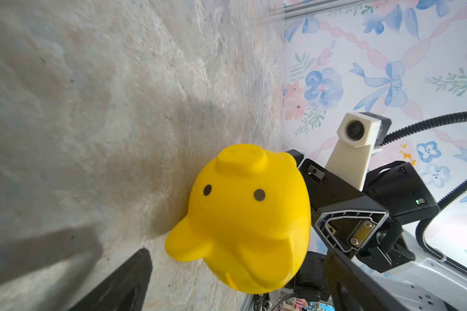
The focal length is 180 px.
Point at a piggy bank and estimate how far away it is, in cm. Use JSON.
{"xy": [243, 227], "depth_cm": 10.5}
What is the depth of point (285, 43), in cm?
70.3
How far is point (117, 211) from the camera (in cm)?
9.9
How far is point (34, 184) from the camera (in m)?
0.069
